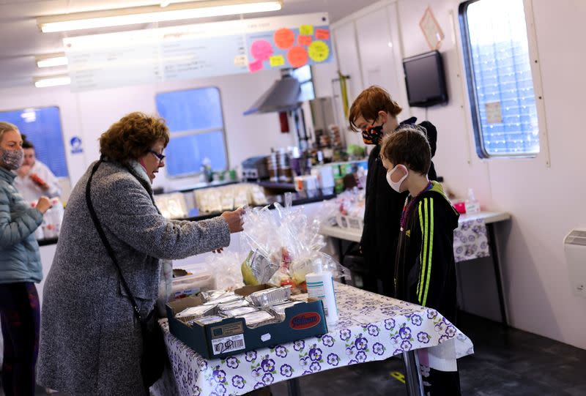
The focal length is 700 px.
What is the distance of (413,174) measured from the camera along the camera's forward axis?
109 inches

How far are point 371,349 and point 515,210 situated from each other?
110 inches

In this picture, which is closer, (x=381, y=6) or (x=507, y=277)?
(x=507, y=277)

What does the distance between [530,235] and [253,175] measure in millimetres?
5124

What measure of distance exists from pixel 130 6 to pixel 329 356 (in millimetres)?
3589

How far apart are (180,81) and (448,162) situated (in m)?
6.15

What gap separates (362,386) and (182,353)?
2.15 meters

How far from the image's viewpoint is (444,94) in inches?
206

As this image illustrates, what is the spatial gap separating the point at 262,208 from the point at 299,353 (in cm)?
111

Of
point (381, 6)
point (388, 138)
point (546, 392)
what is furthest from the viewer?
point (381, 6)

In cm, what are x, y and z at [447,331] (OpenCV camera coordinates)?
(52, 45, 236)

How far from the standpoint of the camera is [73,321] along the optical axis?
261cm

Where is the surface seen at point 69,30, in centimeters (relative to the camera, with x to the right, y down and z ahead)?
(-168, -126, 524)

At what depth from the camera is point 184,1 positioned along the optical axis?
491cm

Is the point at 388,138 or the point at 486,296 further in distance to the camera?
the point at 486,296

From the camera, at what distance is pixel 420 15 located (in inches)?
213

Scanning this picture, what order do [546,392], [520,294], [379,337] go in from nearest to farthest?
1. [379,337]
2. [546,392]
3. [520,294]

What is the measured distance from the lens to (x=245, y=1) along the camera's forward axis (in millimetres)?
4926

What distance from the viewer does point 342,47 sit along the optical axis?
6879mm

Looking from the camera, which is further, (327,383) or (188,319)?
(327,383)

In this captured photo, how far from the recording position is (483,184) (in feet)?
16.5

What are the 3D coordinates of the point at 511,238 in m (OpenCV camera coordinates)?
(1.51, 0.28, 4.84)

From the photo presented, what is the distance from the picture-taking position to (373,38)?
6.23 metres
